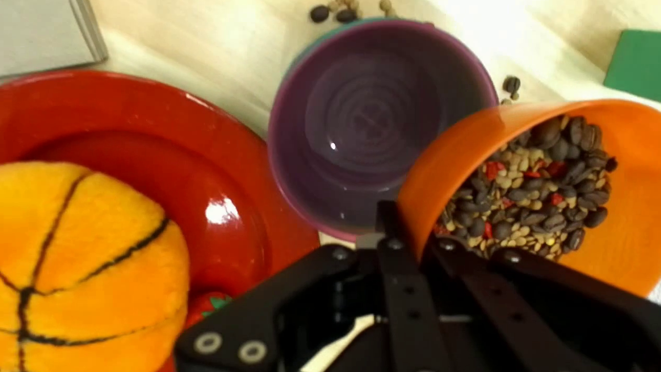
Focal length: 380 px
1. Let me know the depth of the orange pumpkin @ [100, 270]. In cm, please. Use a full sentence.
From the lens, the orange pumpkin @ [100, 270] is about 18.5cm away.
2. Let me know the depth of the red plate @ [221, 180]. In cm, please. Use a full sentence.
From the lens, the red plate @ [221, 180] is about 26.0cm away.
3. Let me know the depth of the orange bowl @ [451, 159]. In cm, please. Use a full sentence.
From the lens, the orange bowl @ [451, 159] is about 13.6cm away.
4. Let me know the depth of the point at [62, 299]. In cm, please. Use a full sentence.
From the lens, the point at [62, 299] is about 17.9cm away.
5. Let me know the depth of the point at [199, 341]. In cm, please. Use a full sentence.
From the lens, the point at [199, 341] is about 8.3cm away.
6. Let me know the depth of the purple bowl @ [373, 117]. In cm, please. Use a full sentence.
From the lens, the purple bowl @ [373, 117] is about 24.1cm away.
